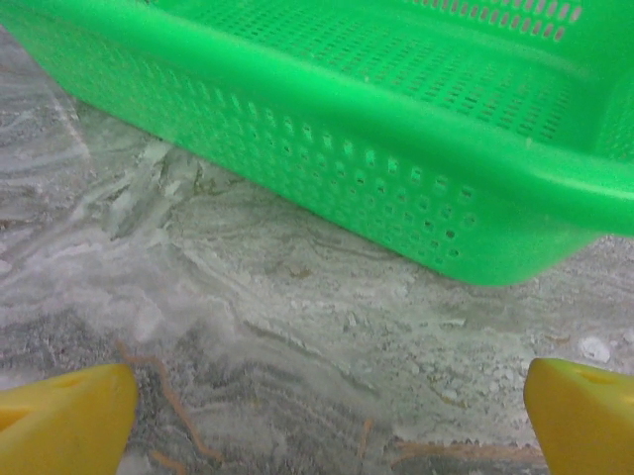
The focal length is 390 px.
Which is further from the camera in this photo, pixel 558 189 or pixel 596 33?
pixel 596 33

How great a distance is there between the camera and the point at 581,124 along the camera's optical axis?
21.9 centimetres

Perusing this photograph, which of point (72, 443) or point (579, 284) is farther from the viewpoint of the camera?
point (579, 284)

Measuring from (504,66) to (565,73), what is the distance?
0.121 feet

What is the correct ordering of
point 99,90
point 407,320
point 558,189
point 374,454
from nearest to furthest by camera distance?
1. point 558,189
2. point 374,454
3. point 407,320
4. point 99,90

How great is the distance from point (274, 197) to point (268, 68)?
10.8cm

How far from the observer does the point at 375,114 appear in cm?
8.2

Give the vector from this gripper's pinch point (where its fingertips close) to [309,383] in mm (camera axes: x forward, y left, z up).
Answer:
(50, 6, -19)

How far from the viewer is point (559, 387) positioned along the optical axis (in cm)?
8.1

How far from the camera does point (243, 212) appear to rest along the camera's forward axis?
0.631 feet

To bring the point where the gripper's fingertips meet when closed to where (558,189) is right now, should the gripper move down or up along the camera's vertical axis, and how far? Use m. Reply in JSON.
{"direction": "up", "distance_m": 0.044}

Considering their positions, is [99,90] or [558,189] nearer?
[558,189]

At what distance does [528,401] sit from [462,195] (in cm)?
5.5

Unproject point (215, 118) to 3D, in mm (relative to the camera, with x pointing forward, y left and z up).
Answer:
(147, 40, 46)

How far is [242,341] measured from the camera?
15.3 centimetres

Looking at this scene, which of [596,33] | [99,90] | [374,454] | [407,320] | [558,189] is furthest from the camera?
[596,33]

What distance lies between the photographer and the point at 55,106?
24.7 cm

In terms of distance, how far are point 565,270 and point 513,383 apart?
0.060 m

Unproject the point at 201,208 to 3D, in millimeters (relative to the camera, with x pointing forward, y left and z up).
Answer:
(194, 60, 15)

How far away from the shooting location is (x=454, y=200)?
0.111 metres

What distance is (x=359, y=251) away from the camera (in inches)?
6.97

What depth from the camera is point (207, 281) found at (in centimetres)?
16.9

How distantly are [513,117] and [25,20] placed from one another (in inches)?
9.54

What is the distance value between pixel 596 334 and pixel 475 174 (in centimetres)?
11.9

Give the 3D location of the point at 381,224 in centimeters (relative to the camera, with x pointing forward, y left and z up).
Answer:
(15.1, -2.3, 0.5)

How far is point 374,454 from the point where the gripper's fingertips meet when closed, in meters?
0.054

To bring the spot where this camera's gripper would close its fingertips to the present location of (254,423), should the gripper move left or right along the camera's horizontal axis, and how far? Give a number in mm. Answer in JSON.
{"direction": "left", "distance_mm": 25}
